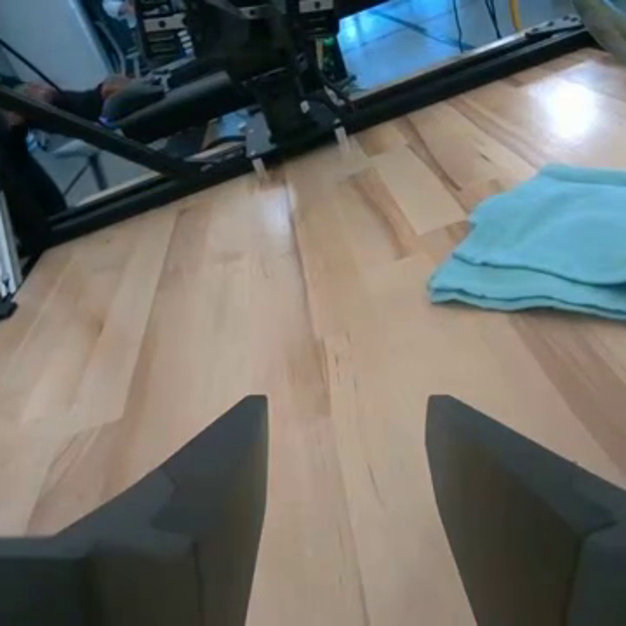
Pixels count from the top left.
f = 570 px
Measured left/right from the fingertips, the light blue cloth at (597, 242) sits 17cm right.
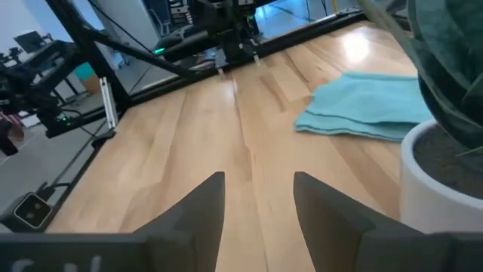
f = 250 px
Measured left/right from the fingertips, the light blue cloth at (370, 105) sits 17cm right.
